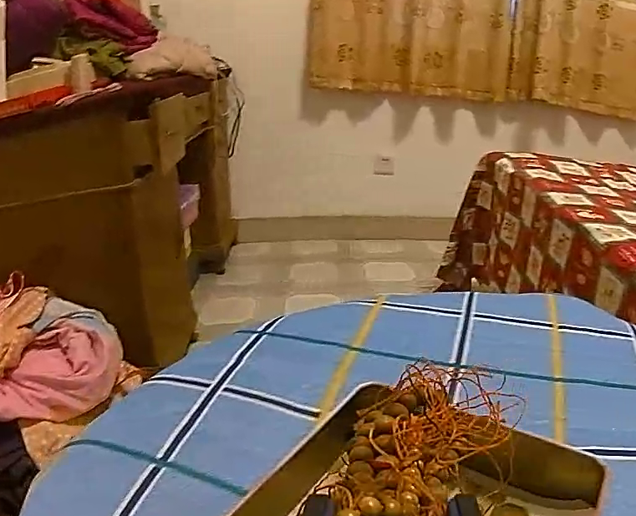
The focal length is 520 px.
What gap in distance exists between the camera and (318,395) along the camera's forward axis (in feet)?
1.12

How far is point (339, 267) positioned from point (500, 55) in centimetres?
111.6

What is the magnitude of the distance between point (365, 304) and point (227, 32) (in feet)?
6.19

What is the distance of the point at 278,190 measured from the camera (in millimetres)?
2291

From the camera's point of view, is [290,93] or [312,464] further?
[290,93]

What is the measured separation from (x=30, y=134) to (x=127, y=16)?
22.16 inches

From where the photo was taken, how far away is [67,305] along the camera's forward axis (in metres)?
1.12

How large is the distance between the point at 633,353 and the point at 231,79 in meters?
2.01

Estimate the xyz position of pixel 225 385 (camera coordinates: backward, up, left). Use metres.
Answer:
(-0.350, -0.087, 0.066)

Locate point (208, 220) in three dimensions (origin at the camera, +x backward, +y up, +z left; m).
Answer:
(-1.957, 0.153, 0.420)

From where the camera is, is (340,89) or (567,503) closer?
(567,503)

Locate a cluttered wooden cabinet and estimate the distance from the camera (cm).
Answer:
[73, 204], 107.5 cm

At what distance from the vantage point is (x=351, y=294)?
185.5 centimetres

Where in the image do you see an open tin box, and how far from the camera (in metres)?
[548, 471], 0.238 metres

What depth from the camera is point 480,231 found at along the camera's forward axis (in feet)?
4.58

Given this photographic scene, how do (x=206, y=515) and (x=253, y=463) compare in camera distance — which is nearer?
(x=206, y=515)

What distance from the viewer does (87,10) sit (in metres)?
1.25

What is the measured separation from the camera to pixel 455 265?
153.6cm

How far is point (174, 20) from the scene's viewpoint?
1.96 meters
